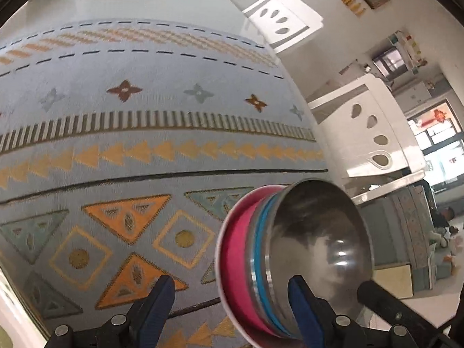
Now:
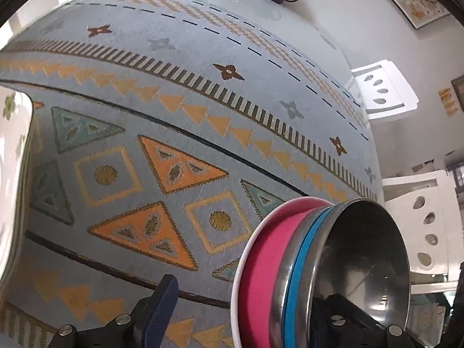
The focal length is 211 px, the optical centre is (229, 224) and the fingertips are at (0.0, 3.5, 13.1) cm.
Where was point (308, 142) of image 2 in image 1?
[227, 118]
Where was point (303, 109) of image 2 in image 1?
[209, 86]
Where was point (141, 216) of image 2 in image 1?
[126, 273]
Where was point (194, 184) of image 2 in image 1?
[149, 222]
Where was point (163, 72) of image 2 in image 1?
[67, 129]
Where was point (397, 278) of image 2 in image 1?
[354, 228]
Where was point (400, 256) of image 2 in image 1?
[352, 209]
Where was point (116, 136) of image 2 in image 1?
[65, 219]
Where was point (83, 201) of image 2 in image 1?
[76, 289]
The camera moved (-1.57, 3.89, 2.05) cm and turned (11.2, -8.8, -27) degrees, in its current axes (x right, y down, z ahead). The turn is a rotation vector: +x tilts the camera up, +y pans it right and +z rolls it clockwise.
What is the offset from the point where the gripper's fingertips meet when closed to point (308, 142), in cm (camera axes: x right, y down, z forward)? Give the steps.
Match in image 1: (227, 118)
Lens distortion: large, but it has little effect on this depth
Corrected for the turn = (227, 118) rotated by (-11.2, 8.8, 27) degrees = (295, 179)
Parallax in y = 179 - 142 = 37 px
Pixels from centre = 179 - 224 = -45 px
Depth = (focal length * move down - pixels from centre * move ahead) / parallax = (211 * 3.89 - (-45) * 2.05) / 37 = (820.79 - (-92.25)) / 37 = 913.04 / 37 = 24.7 cm
Right of the camera ≈ 10.3 cm
Down from the camera ≈ -10.6 cm
From the fingertips = (right, down, depth) - fingertips = (10.3, -10.6, 24.7) - (0.0, 3.5, 13.1) = (10.3, -14.1, 11.6) cm
Between the fingers? no
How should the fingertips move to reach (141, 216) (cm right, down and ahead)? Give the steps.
Match in image 1: (126, 273)
Lens distortion: large, but it has little effect on this depth
Corrected for the turn = (126, 273) rotated by (-11.2, 8.8, 27) degrees = (140, 268)
Parallax in y = 268 - 216 = 52 px
Pixels from centre = 268 - 224 = 44 px
Depth = (focal length * move down - pixels from centre * move ahead) / parallax = (211 * 3.89 - 44 * 2.05) / 52 = (820.79 - 90.2) / 52 = 730.59 / 52 = 14.0 cm
Right of the camera ≈ -6.3 cm
Down from the camera ≈ -0.6 cm
From the fingertips = (right, down, depth) - fingertips = (-6.3, -0.6, 14.0) - (0.0, 3.5, 13.1) = (-6.3, -4.1, 0.9) cm
Between the fingers? no
